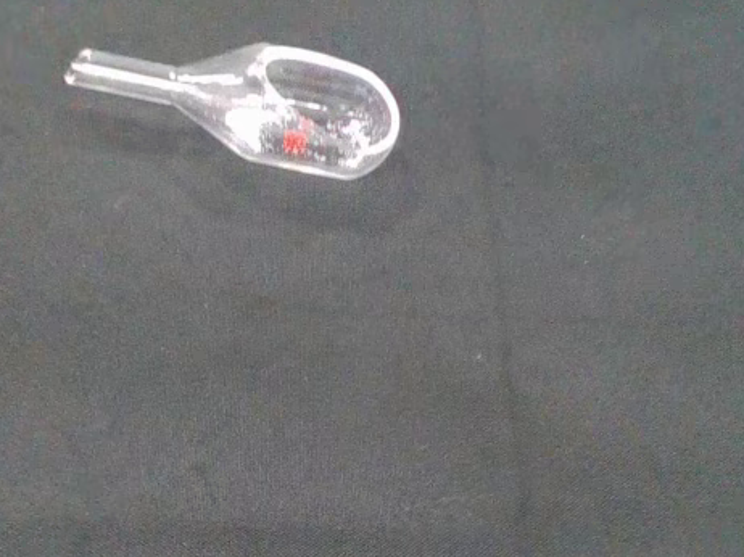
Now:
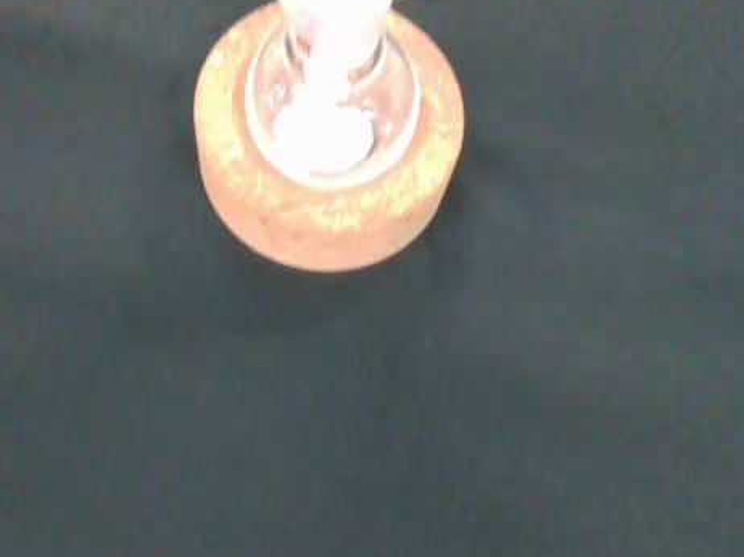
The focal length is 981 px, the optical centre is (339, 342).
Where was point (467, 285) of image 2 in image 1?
out of view
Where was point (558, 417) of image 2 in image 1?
out of view
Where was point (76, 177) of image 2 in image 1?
out of view
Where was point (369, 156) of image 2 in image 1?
out of view
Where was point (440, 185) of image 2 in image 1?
out of view
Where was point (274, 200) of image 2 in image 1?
out of view
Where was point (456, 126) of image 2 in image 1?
out of view
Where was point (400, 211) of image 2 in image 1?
out of view
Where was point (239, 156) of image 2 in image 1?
out of view
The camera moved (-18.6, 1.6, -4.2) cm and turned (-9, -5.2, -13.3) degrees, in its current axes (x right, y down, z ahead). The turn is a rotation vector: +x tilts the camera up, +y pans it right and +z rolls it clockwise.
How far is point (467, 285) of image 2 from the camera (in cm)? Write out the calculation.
Same point in image 1: out of view, so can't triangulate
Estimated depth ≈ 30.2 cm
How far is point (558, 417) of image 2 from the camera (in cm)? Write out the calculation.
Same point in image 1: out of view, so can't triangulate
Estimated depth ≈ 29.1 cm
